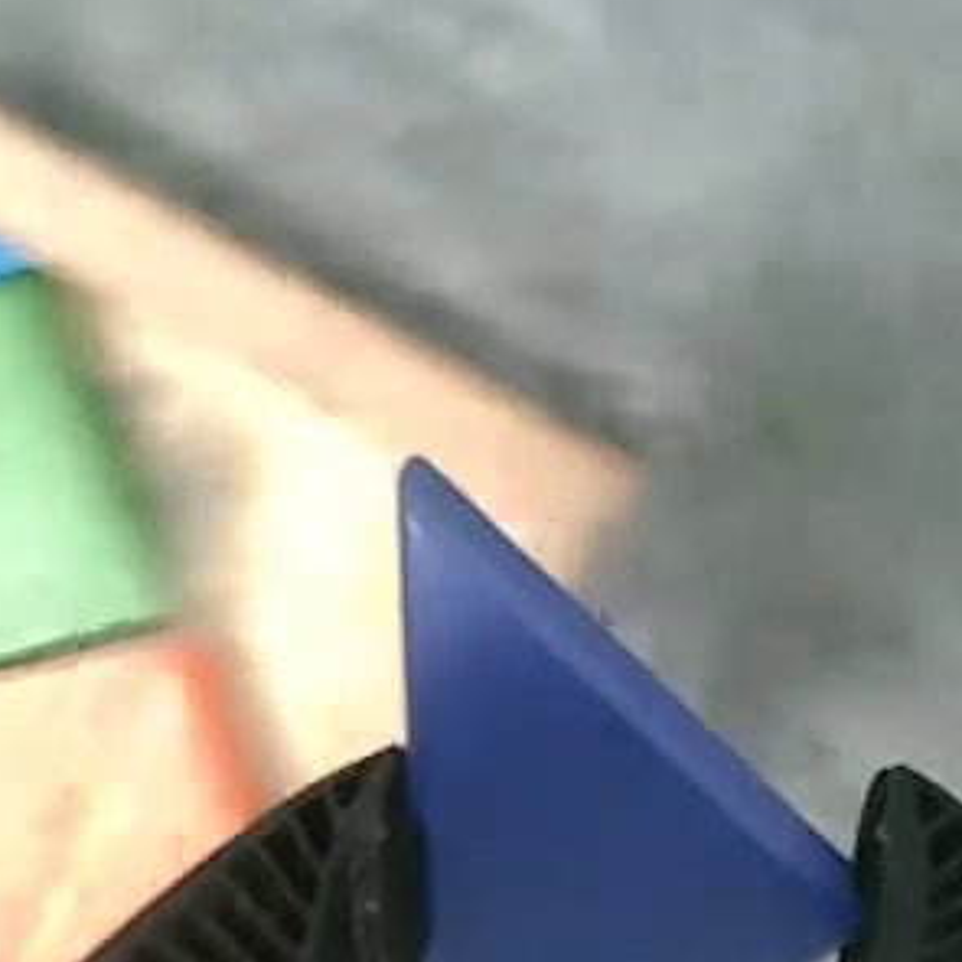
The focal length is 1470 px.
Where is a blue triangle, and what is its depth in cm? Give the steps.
Location: (624, 885)
Opposite edges: (425, 843), (806, 825)
Apparent size = √((806 − 425)² + (843 − 825)²) = 381 px
Actual size ≈ 3.1 cm
Distance = focal length × actual size / apparent size = 1470 × 3.1 / 381 = 12.0 cm
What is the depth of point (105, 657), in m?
0.153
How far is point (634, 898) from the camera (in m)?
0.120
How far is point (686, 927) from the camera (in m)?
0.121
